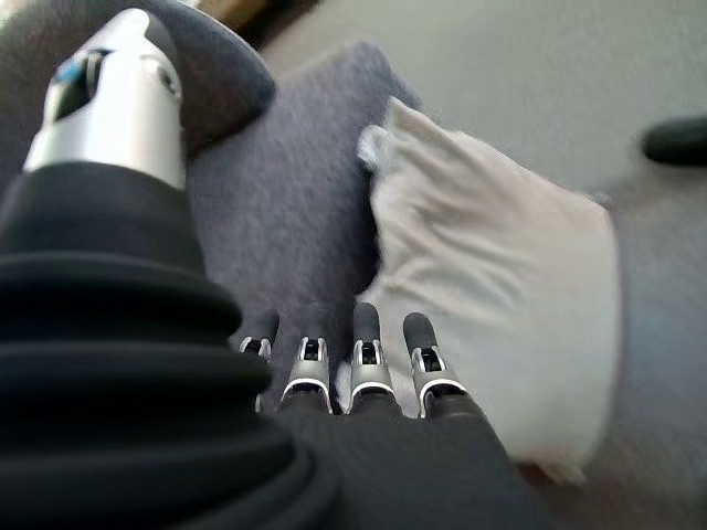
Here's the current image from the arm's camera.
(1) Work out how far the point at (523, 139) is from the camera's viewpoint. I need it in inches. Number only.
Solution: 24.9
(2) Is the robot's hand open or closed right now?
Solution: It looks open
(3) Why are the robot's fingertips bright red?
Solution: The fingertips aren't red; they're black or dark grey.
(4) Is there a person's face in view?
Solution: No, there's no face in the photo.
(5) quick check: the point at (223, 144) or the point at (200, 28) closer to cam?
Solution: point at (200, 28)
(6) Estimate the distance between the camera and the cushion at (503, 320). I need it in inches. Number only.
Solution: 13.0
(7) please estimate depth for the point at (314, 202)
I need it in inches. Number only.
Solution: 15.8
